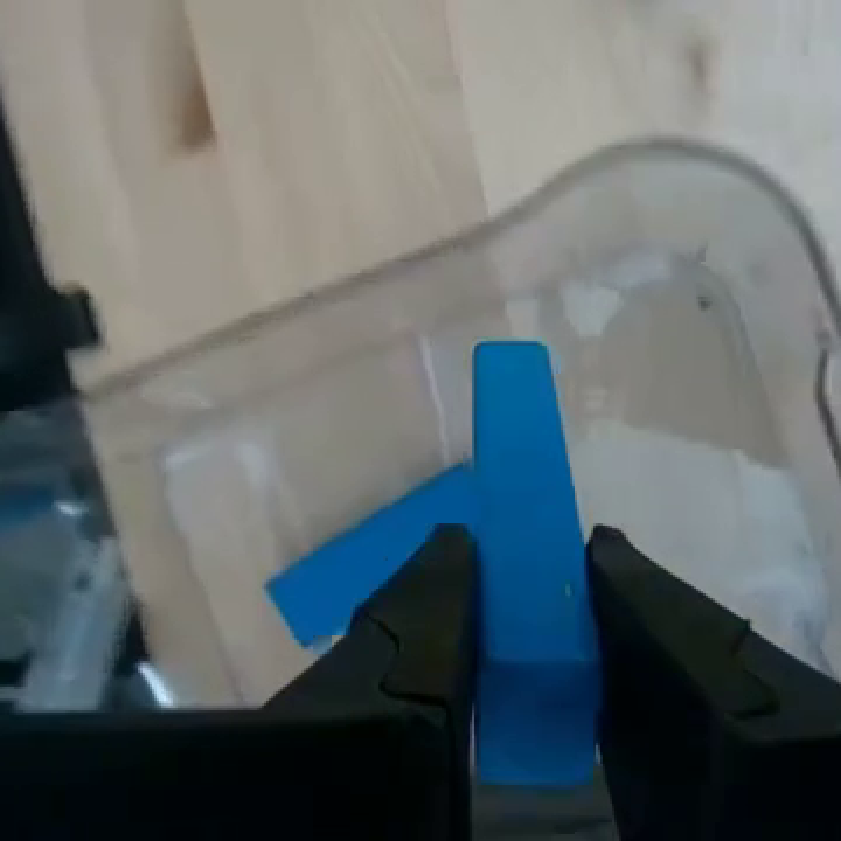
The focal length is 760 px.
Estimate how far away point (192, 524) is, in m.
0.308
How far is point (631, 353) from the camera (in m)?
0.245
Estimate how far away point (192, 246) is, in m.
0.287
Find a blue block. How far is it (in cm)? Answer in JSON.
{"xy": [538, 676], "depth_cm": 8.6}
